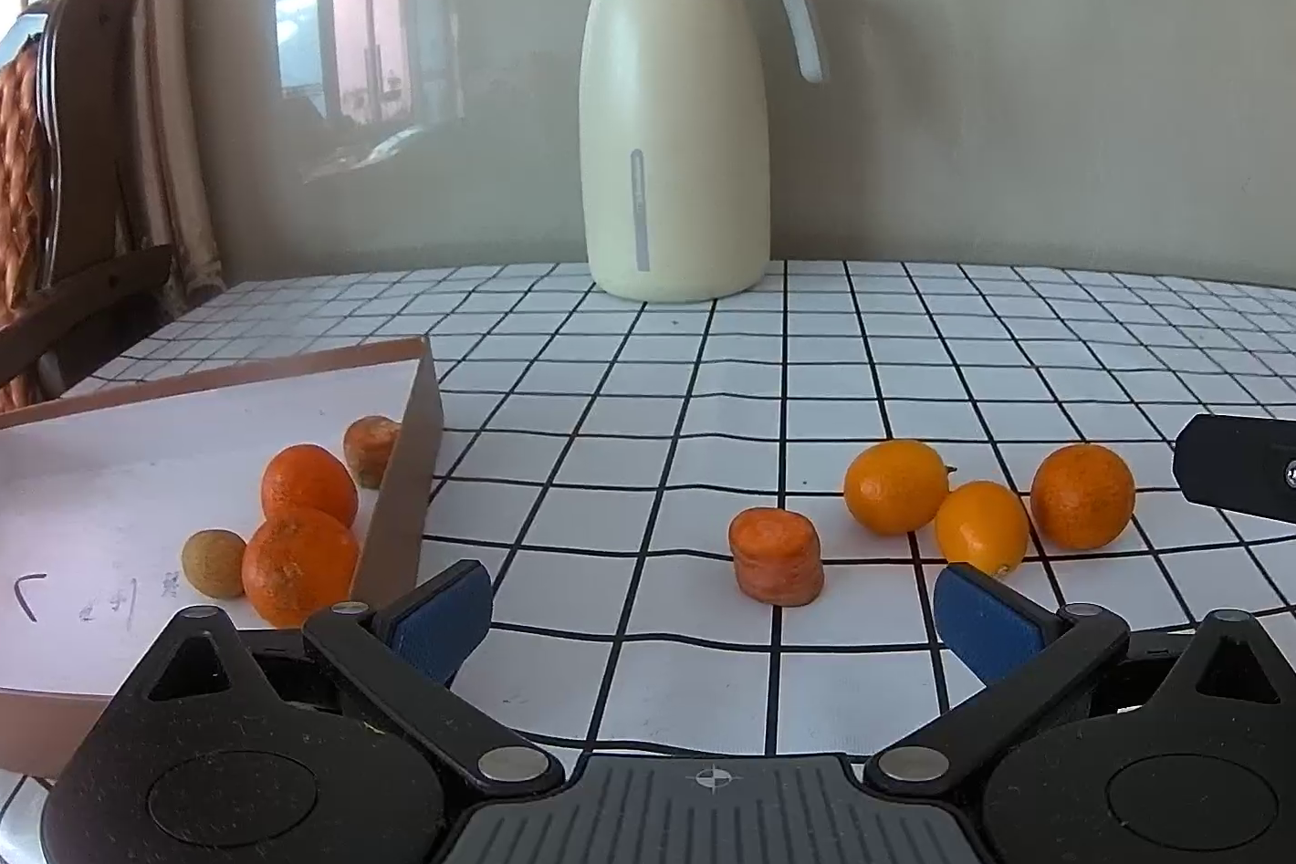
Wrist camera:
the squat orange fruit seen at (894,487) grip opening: 1.4 in
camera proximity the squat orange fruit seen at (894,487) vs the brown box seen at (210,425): the squat orange fruit
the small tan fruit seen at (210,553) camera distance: 7.3 in
